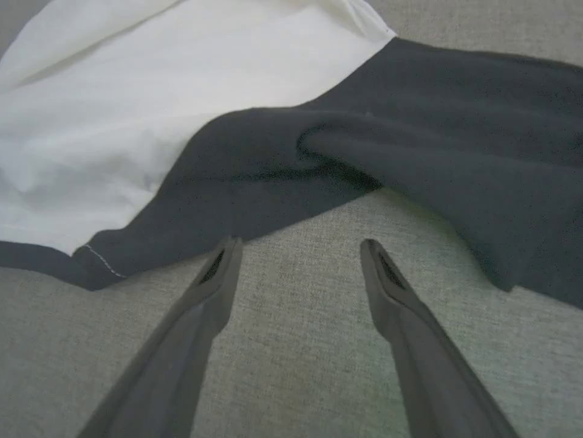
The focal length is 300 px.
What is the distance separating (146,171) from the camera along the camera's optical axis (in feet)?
0.459

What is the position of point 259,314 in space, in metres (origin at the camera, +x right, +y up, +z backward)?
(-0.013, -0.040, -0.124)

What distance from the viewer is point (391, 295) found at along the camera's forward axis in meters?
0.082

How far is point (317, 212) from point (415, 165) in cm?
4.4

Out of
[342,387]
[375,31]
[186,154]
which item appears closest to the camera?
[342,387]

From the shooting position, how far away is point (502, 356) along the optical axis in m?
0.100

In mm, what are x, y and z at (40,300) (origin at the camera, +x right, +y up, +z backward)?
(-134, -43, -154)

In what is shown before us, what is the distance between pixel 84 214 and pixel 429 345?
0.163 metres

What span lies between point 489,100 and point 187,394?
0.533 ft

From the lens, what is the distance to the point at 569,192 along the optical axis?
0.363ft

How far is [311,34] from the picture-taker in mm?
161

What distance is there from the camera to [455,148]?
128 millimetres

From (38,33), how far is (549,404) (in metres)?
0.421

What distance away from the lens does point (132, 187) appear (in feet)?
0.474

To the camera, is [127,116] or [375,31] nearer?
[127,116]

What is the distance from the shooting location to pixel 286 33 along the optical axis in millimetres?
159

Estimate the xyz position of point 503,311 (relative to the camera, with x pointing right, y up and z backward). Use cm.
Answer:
(7.5, -3.3, -10.4)

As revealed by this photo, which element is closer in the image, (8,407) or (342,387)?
(342,387)

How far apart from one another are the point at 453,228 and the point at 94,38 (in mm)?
288

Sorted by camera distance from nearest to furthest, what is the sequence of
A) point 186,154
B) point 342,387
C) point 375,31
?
point 342,387 < point 186,154 < point 375,31

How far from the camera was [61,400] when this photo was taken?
13.5cm

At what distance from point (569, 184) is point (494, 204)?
29 mm
